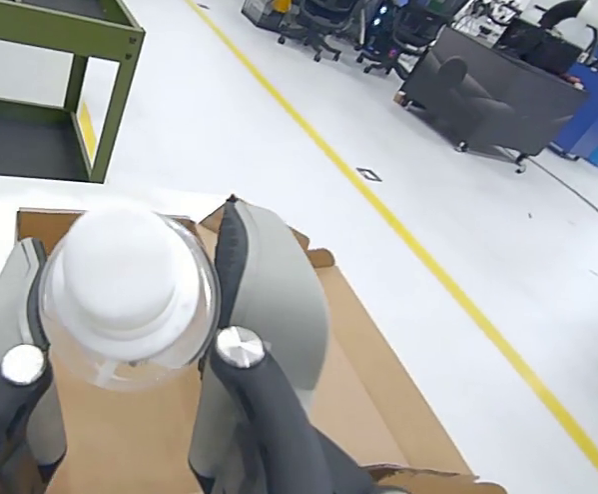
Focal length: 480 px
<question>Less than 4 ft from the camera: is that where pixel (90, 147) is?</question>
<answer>no</answer>
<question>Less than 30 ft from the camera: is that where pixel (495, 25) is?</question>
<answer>yes</answer>
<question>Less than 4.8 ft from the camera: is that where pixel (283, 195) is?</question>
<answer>no</answer>
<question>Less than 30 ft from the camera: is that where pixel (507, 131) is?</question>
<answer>yes</answer>
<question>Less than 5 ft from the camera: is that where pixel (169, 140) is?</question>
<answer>no</answer>
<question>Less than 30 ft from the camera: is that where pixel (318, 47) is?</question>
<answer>yes</answer>
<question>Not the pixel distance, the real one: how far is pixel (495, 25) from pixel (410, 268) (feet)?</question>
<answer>8.7 ft</answer>
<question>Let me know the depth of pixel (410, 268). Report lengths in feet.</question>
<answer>7.0 ft</answer>
